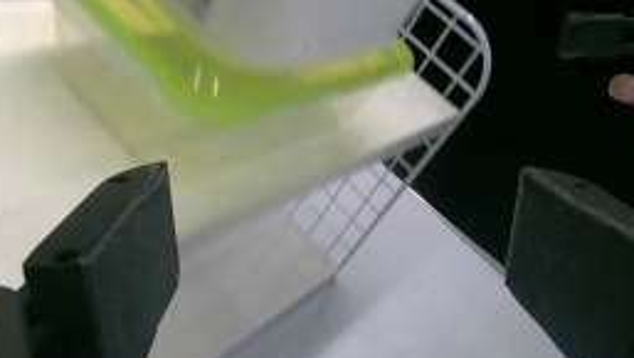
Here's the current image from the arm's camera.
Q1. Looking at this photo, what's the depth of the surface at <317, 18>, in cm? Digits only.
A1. 18.9

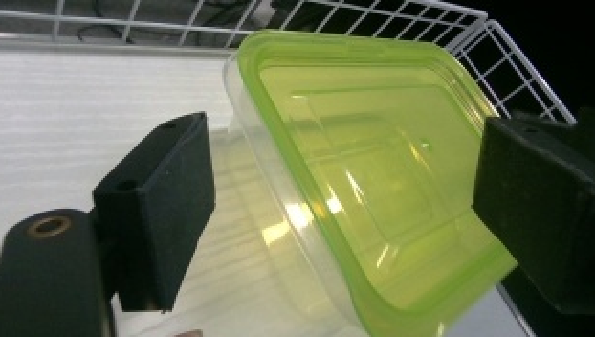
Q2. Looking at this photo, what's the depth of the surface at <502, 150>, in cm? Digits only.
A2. 9.8

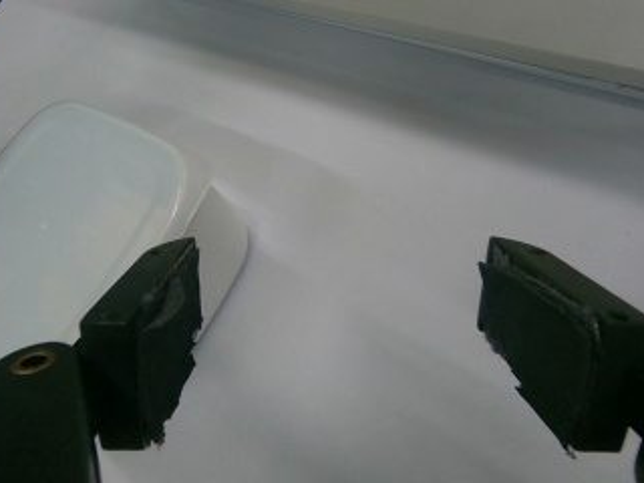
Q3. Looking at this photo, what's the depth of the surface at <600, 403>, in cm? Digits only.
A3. 7.0

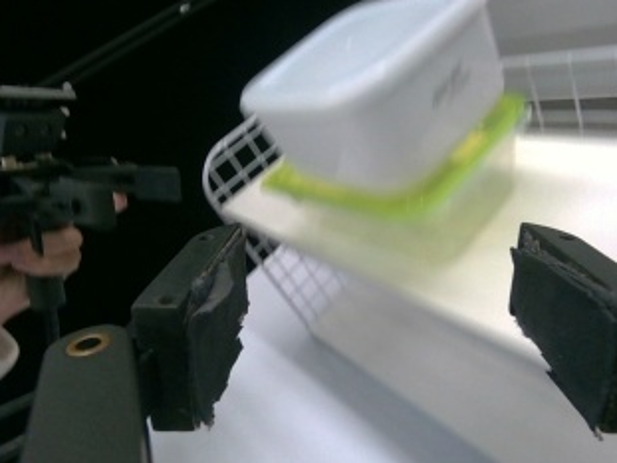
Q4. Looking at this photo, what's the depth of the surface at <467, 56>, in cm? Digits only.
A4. 20.5

